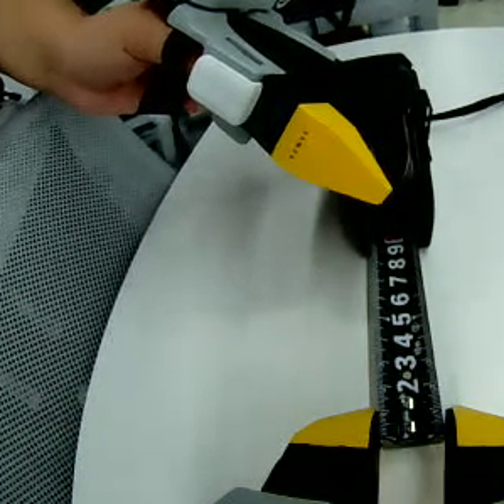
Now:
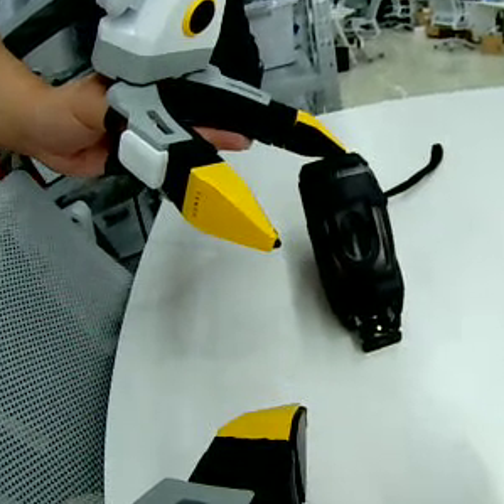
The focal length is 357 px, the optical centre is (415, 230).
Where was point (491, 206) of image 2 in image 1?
out of view
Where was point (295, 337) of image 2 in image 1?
[309, 254]
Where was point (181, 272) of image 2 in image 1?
[220, 172]
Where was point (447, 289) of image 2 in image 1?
[494, 231]
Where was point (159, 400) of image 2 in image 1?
[160, 298]
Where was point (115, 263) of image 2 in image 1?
[159, 160]
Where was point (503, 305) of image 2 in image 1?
out of view
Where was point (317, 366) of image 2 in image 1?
[321, 290]
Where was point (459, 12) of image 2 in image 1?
out of view
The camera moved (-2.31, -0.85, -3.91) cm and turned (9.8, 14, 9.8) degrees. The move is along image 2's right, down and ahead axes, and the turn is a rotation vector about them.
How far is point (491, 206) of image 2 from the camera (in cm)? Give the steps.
Same point in image 1: out of view, so can't triangulate
Depth by eye: about 30.5 cm
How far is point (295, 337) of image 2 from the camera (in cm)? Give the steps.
Same point in image 1: (309, 254)
Lens distortion: too large to triangulate
Depth by eye: about 20.7 cm
